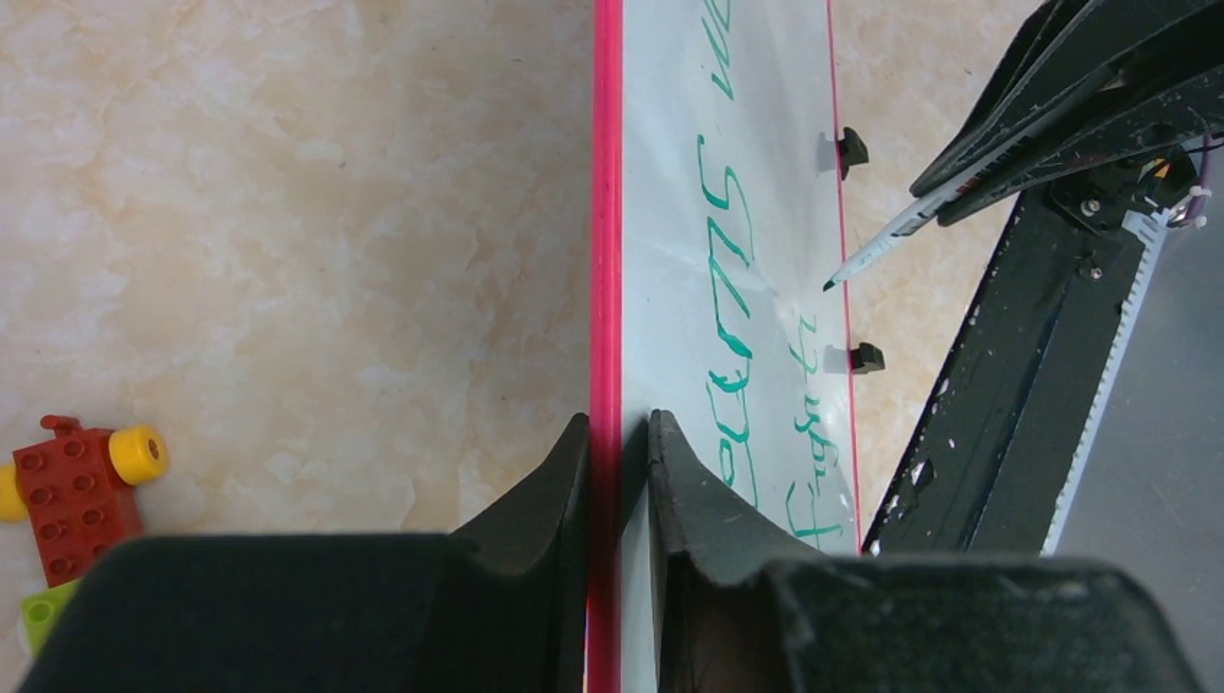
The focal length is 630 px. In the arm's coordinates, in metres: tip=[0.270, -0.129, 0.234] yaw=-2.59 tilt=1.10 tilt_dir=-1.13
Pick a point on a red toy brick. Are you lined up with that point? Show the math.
Red toy brick: pixel (78, 497)
Going straight down, the gripper lands at: (622, 427)
Error right in the picture ≈ -0.209 m
Error up in the picture ≈ -0.019 m
Picture right, in the arm's axes = (cos(yaw), sin(yaw)) = (cos(-2.59), sin(-2.59)) = (-0.852, -0.524)
Picture up, in the arm's axes = (-sin(yaw), cos(yaw)) = (0.524, -0.852)
Move = error right · picture right + error up · picture up = -0.209 · (-0.852, -0.524) + (-0.019) · (0.524, -0.852) = (0.168, 0.126) m
Target = tip + move = (0.270, -0.129) + (0.168, 0.126) = (0.438, -0.003) m
Length of the move = √(0.168² + 0.126²) = 0.210 m
Lined up (within 0.02 m)? 0.210 ≥ 0.02, so no
